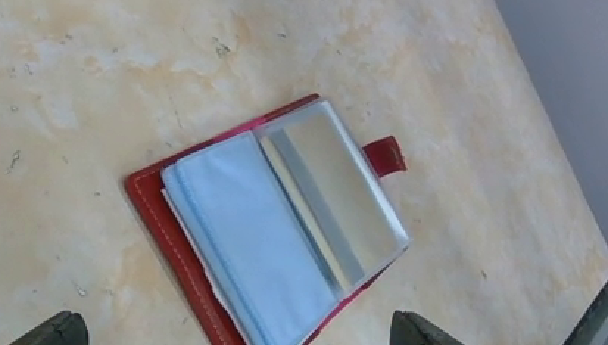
The point at (96, 25) is how far from the camera? [cm]
Answer:
27.5 cm
distance the point at (231, 171) and the point at (298, 342)
[cm]
Answer:
8.2 cm
Where along the depth axis is the point at (511, 24), counting from the camera? [cm]
Answer:
76.2 cm
Estimate the true distance between the point at (96, 25) and the point at (333, 86). [cm]
Answer:
16.5 cm
